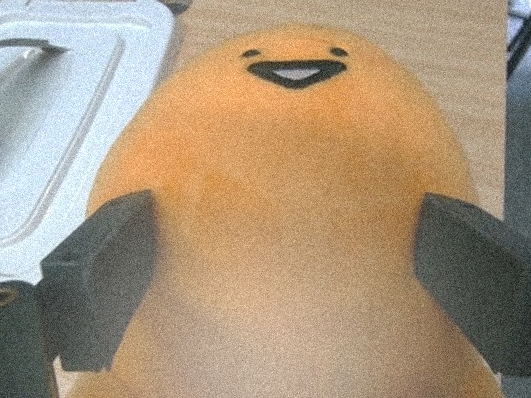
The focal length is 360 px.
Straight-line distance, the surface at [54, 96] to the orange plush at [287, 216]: 8 inches.
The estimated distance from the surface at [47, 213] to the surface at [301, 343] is 7 inches.
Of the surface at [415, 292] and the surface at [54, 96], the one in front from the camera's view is the surface at [415, 292].
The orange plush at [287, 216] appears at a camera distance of 3 inches.
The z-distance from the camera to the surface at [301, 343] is 3 inches.
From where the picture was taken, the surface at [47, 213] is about 8 inches away.
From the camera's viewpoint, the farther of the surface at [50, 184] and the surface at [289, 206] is the surface at [50, 184].
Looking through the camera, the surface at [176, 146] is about 4 inches away.
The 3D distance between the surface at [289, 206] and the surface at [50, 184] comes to 7 inches.
